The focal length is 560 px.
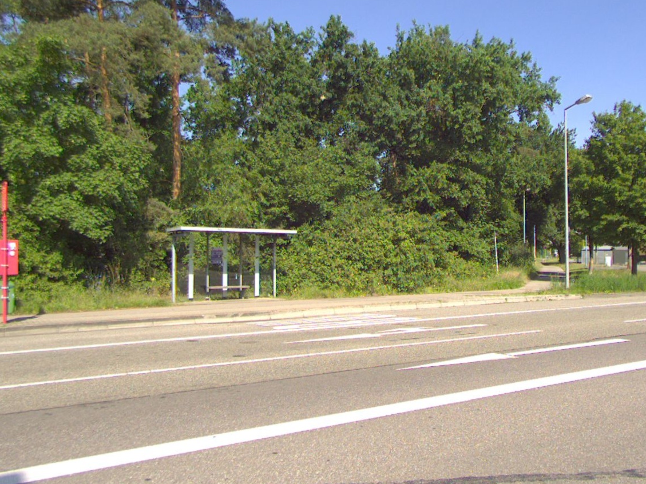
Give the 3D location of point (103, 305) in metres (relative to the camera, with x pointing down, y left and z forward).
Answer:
(1.76, 6.34, 16.36)

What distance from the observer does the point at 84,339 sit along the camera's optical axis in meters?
9.83

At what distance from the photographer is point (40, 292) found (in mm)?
16352

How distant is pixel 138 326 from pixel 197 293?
8.48 metres

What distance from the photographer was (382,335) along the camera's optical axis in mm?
9927

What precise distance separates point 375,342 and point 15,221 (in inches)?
525

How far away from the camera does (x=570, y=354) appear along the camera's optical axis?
24.6 ft

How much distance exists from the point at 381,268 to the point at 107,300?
34.6 ft

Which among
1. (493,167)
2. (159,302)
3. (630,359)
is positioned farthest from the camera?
(493,167)

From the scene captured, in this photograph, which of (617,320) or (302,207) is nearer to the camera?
(617,320)

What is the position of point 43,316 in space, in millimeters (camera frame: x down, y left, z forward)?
(1609, 6276, 12750)

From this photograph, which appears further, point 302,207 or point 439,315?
point 302,207

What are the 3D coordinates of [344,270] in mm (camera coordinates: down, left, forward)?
(1078, -826, 22061)

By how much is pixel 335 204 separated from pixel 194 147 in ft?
22.4

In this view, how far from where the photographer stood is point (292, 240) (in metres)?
23.3

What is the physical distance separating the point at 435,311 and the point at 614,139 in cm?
2138

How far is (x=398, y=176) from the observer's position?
30.4 meters

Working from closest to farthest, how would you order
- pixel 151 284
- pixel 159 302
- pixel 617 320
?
pixel 617 320 → pixel 159 302 → pixel 151 284

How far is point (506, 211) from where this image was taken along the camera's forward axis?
4133cm

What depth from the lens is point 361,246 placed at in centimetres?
2286

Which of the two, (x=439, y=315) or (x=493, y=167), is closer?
(x=439, y=315)

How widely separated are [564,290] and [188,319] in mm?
14365

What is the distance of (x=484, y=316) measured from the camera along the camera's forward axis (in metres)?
12.6
